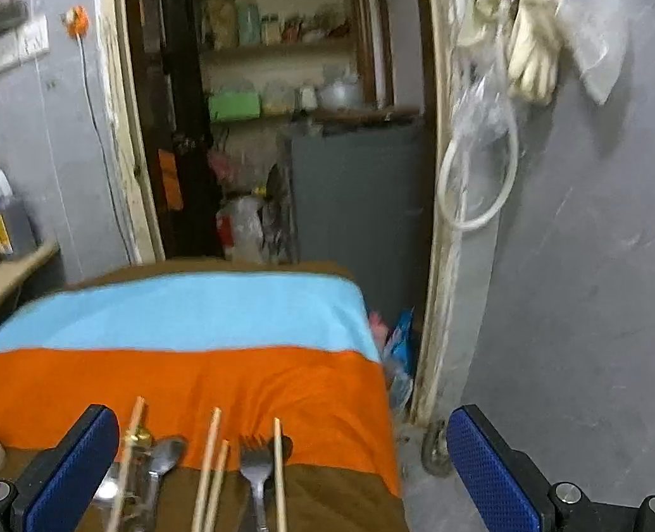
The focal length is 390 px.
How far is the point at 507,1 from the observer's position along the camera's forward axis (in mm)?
515

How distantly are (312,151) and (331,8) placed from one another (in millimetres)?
1243

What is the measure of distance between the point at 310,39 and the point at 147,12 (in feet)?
2.825

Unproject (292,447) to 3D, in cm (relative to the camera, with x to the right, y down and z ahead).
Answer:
(-2.7, 15.1, 29.9)

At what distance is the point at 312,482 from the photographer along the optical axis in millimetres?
266

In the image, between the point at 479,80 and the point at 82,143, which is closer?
the point at 479,80

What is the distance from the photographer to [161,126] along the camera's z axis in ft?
4.665

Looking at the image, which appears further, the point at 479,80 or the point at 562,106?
the point at 479,80

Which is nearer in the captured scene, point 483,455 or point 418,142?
point 483,455

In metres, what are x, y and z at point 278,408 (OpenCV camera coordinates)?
(-0.043, 0.131, 0.338)

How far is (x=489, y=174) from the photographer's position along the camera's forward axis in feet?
2.627

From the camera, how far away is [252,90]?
1.889 metres

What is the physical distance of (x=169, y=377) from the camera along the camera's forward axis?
1.189 ft

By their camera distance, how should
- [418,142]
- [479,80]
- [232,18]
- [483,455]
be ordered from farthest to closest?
[232,18]
[418,142]
[479,80]
[483,455]

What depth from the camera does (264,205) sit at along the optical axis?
1.836 metres

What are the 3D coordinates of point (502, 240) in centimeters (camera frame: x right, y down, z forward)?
(41.1, -6.6, 84.6)

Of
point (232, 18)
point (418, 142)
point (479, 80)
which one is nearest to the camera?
point (479, 80)

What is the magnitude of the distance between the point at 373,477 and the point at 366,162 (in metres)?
1.014

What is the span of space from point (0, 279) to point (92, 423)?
81.1 centimetres

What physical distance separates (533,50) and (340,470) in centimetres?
67.6

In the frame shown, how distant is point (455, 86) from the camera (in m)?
0.744

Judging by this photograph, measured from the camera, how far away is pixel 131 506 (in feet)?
0.742

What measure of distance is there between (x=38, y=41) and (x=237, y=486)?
3.039 ft
